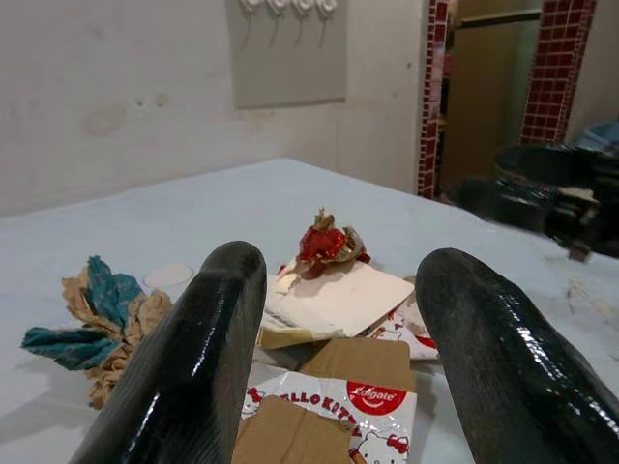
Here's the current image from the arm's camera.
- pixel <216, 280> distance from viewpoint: 7.6 centimeters
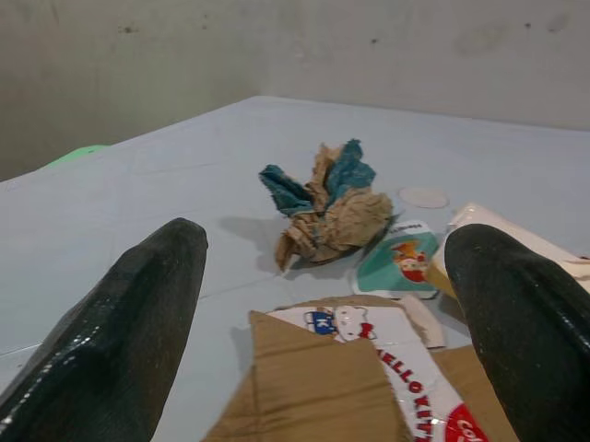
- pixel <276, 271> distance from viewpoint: 25.9 centimeters
